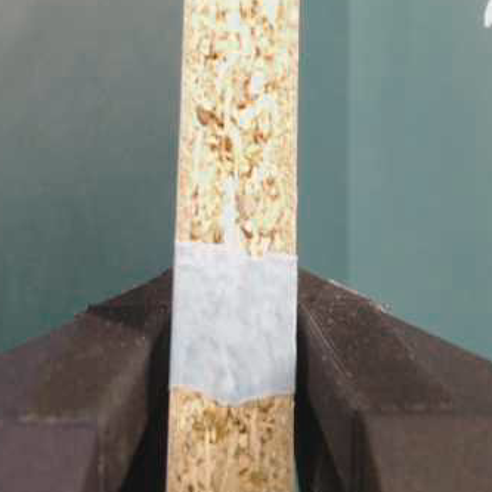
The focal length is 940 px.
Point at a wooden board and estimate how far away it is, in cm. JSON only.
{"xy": [243, 89], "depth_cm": 12.4}
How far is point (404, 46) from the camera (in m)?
0.19
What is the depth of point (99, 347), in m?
0.10
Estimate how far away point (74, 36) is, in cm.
18.9
